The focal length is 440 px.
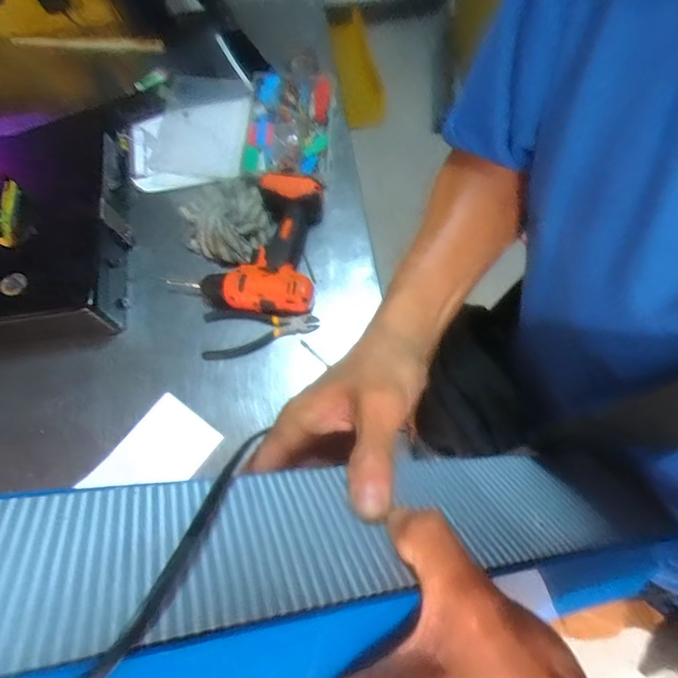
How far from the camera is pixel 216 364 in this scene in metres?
0.573

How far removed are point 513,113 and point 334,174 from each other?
422mm

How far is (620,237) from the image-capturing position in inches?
7.97

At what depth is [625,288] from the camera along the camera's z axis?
20.9 cm

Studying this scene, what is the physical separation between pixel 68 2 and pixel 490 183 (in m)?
0.847

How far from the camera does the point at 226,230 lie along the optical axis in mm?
611

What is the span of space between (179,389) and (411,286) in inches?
15.25

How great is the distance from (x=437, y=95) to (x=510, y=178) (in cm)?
167.9

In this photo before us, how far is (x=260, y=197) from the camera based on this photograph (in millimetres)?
638

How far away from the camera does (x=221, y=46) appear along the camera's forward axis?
0.802 meters

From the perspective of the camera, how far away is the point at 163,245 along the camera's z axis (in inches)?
25.35

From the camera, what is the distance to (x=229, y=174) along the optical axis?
675 millimetres

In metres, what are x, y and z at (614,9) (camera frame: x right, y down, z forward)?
(0.117, -0.140, 0.186)

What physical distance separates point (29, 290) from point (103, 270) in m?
0.087

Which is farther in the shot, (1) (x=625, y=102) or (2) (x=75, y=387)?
(2) (x=75, y=387)

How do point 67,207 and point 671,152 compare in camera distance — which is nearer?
point 671,152

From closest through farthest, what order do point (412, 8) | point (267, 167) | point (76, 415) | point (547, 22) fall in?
1. point (547, 22)
2. point (76, 415)
3. point (267, 167)
4. point (412, 8)

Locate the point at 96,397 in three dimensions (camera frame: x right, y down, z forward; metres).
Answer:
(-0.313, 0.076, 0.569)

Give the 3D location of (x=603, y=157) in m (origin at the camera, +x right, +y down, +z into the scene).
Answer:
(0.125, -0.086, 0.208)

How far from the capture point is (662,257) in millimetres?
187

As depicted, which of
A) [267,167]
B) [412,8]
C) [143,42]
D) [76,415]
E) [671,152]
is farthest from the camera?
[412,8]

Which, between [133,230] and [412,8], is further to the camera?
[412,8]

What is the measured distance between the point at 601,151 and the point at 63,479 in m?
0.618
